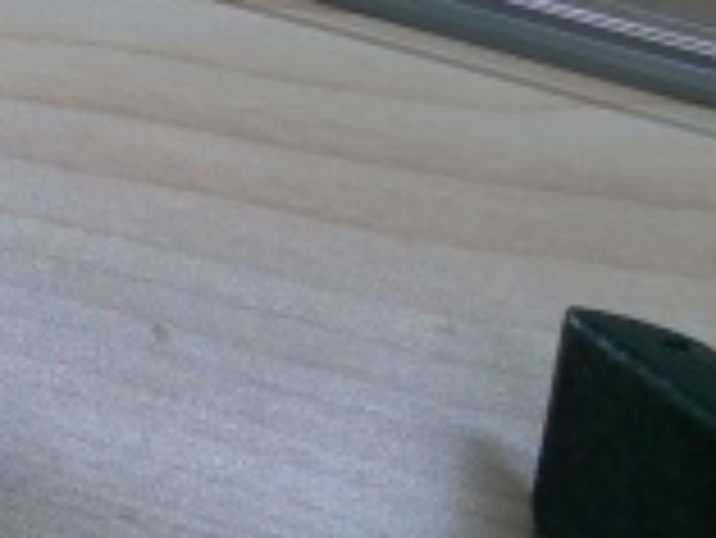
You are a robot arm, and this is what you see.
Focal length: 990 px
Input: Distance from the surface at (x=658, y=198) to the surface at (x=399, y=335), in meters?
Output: 0.040
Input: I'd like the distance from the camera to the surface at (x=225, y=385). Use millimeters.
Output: 109
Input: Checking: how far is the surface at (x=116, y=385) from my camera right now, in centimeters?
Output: 10.6
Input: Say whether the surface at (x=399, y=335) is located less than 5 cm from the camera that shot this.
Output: no
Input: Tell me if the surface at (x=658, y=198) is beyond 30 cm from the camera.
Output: no
